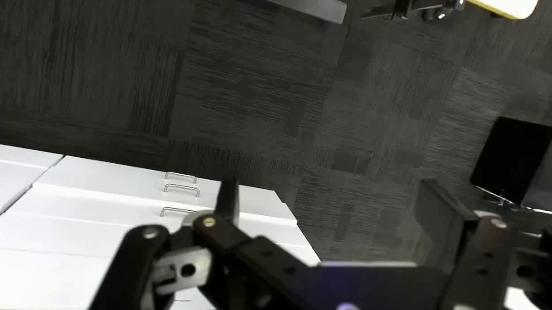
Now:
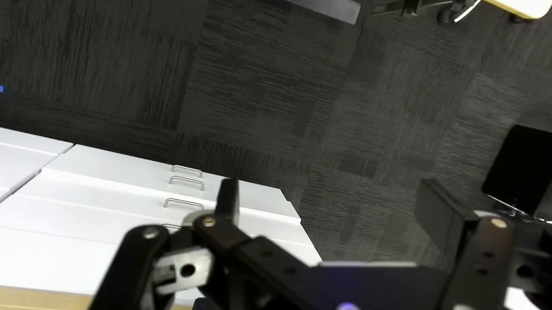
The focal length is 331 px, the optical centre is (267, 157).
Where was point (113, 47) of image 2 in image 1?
[99, 54]
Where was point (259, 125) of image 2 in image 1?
[251, 128]
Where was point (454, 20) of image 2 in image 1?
[439, 17]
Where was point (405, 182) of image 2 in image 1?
[396, 177]
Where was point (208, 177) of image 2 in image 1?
[202, 183]
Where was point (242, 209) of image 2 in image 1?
[240, 212]
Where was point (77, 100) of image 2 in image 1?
[64, 110]
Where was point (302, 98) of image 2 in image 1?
[292, 99]
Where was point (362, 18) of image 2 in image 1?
[349, 17]
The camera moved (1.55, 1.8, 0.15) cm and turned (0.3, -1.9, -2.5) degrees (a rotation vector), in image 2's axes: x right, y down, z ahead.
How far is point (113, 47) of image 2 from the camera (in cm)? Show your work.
Same point in image 1: (99, 54)
Lens distortion: small
Corrected for the turn = (99, 54) rotated by (-0.3, 1.9, 2.5) degrees = (117, 51)
Parallax in x = 117 − 113 = 4 px, too small to triangulate
Depth by eye ≈ 125.5 cm
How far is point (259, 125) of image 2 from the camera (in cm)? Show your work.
Same point in image 1: (251, 128)
Lens distortion: small
Corrected for the turn = (251, 128) rotated by (-0.3, 1.9, 2.5) degrees = (263, 129)
Parallax in x = 263 − 259 = 4 px, too small to triangulate
Depth by eye ≈ 145.6 cm
